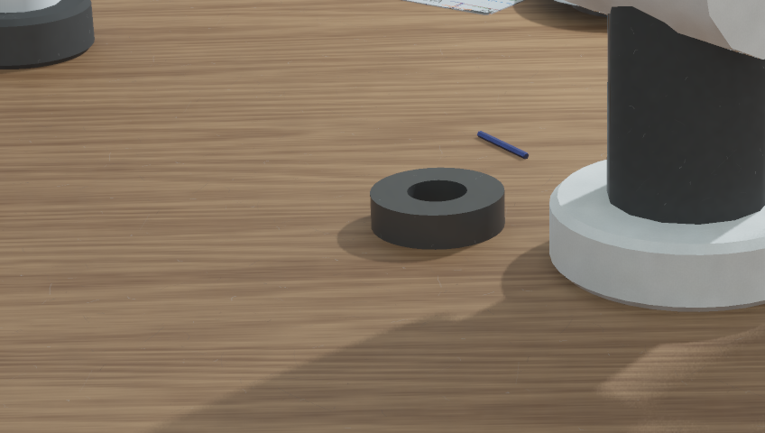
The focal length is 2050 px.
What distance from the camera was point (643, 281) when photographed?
38.41 inches

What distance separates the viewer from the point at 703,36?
94.0 centimetres

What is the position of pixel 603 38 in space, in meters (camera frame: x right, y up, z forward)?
(0.151, 0.122, 1.403)

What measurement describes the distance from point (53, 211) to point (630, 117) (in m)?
0.337

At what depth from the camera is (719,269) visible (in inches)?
38.05

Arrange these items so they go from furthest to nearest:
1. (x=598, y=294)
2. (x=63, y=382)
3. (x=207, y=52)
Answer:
(x=207, y=52)
(x=598, y=294)
(x=63, y=382)

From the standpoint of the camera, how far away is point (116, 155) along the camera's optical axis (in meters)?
1.214

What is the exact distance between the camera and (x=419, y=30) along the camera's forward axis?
1.437m

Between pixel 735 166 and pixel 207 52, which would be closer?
pixel 735 166

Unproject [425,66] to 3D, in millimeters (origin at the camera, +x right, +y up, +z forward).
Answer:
(28, 99, 1358)

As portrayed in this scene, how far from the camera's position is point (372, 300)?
1.004 m

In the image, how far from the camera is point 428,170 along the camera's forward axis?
1118 millimetres

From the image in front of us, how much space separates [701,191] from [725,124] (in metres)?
0.035

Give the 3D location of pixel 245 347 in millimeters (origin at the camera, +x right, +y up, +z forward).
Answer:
(-64, -61, 959)

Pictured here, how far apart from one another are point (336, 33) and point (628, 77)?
0.483m

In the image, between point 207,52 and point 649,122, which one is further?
point 207,52

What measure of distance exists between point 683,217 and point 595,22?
1.548 feet

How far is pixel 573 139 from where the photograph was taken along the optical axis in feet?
3.981

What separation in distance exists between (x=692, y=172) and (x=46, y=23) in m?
0.553

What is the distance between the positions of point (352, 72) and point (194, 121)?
131 millimetres

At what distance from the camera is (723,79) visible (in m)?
0.964

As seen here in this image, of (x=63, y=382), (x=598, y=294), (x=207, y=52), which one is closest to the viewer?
(x=63, y=382)
